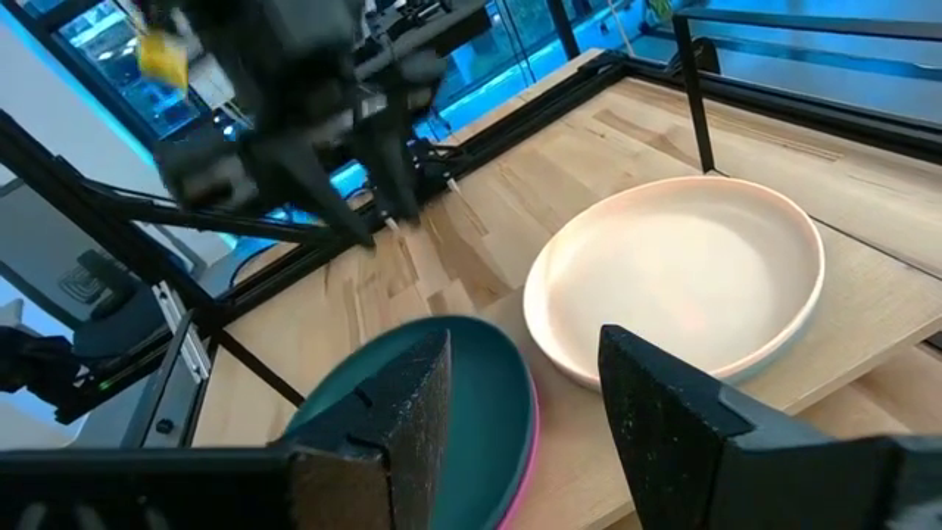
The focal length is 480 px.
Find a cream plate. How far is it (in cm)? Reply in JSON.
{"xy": [685, 262], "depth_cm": 34.7}
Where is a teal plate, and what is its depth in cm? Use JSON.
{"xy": [492, 412], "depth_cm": 31.1}
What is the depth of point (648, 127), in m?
0.602
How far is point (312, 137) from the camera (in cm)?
27.7
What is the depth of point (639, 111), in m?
0.640
